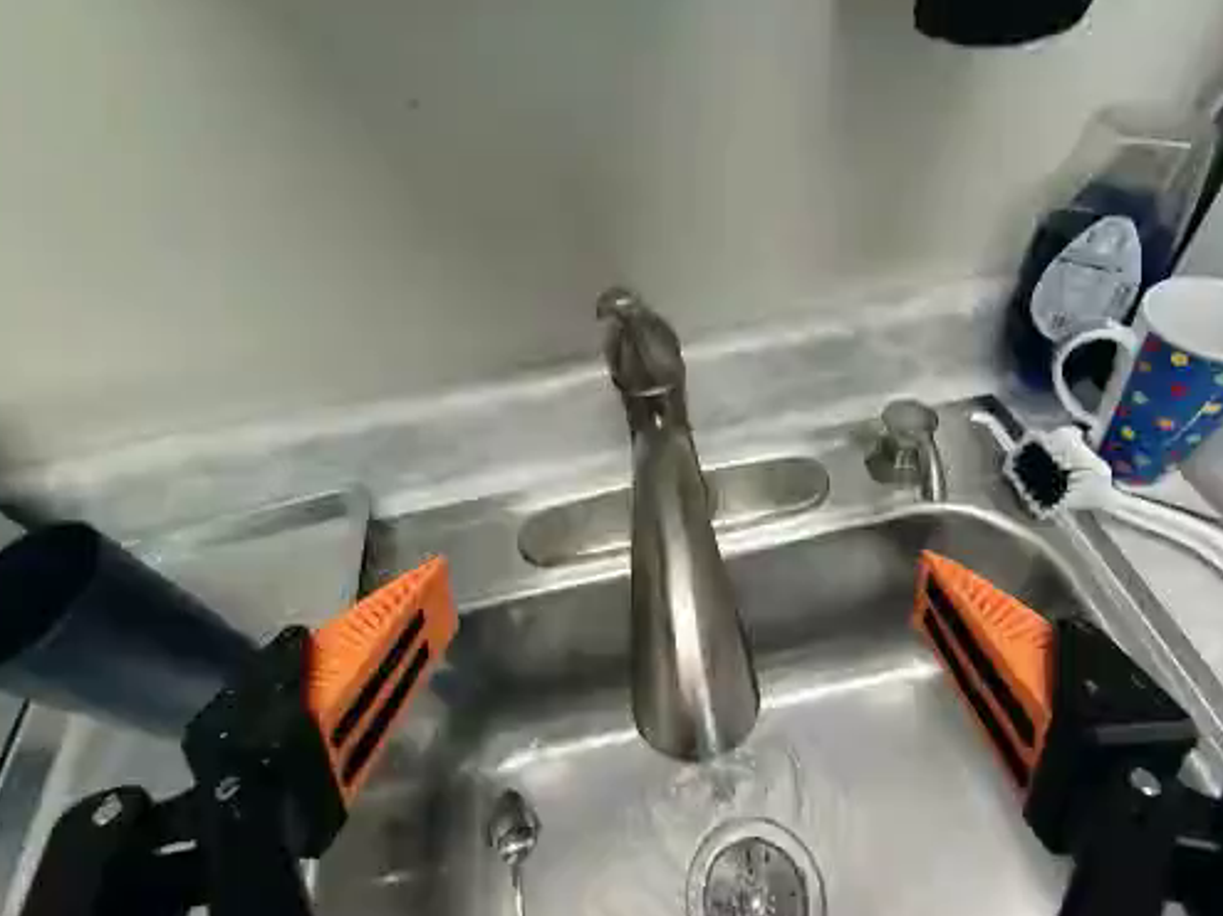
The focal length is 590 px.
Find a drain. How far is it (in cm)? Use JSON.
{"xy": [756, 902], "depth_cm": 49.3}
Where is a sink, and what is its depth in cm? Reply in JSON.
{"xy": [892, 810], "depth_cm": 52.2}
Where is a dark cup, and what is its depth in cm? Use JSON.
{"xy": [115, 630], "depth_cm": 31.1}
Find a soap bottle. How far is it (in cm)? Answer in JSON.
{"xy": [1095, 285], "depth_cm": 43.3}
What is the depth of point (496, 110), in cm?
35.3
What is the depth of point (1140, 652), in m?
0.39
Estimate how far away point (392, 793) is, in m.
0.44
